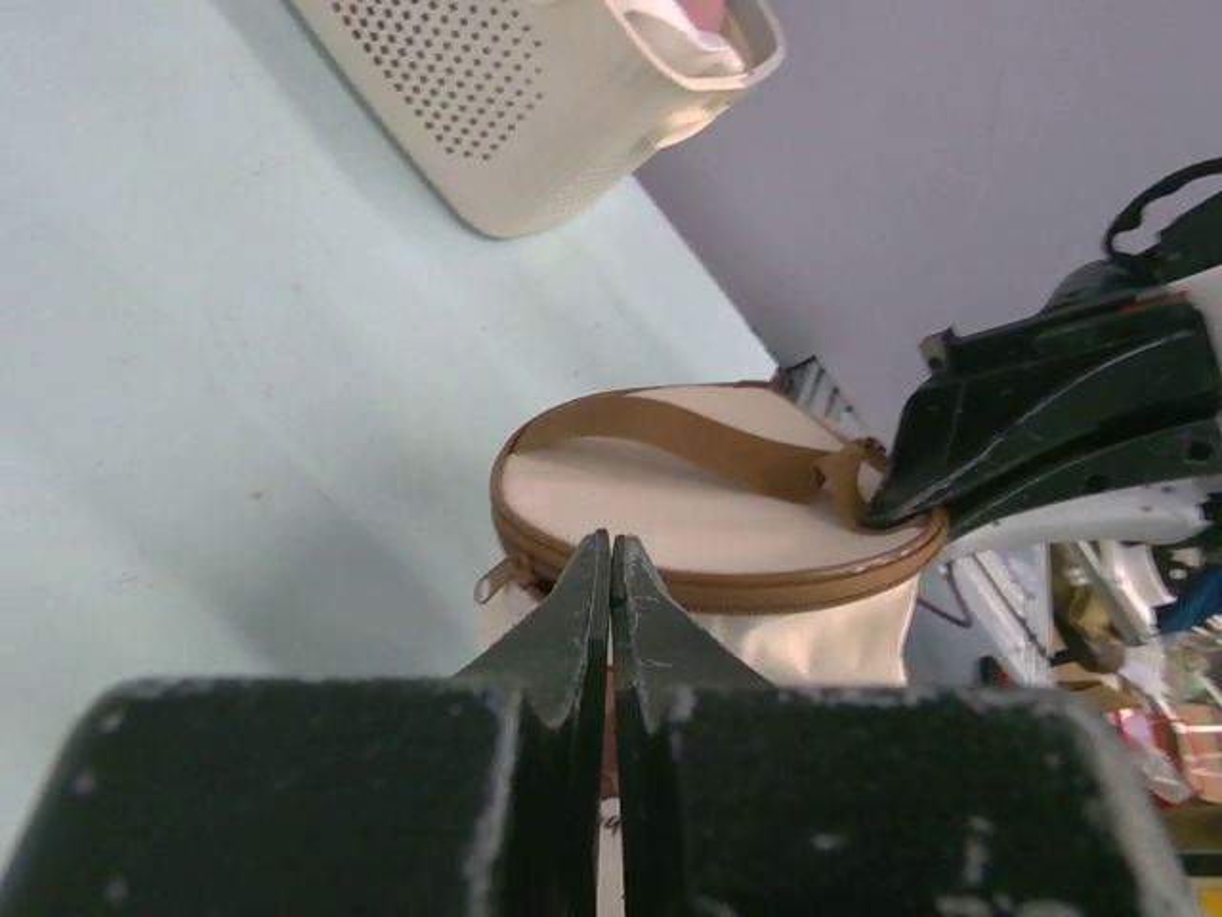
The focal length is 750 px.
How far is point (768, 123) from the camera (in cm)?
73.3
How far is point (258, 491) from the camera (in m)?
0.375
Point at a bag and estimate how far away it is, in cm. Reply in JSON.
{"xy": [745, 495], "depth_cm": 28.0}
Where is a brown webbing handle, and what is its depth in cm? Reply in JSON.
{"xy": [774, 469], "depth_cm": 28.8}
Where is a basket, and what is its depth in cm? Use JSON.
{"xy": [524, 104], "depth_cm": 46.9}
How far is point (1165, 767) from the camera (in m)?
2.984
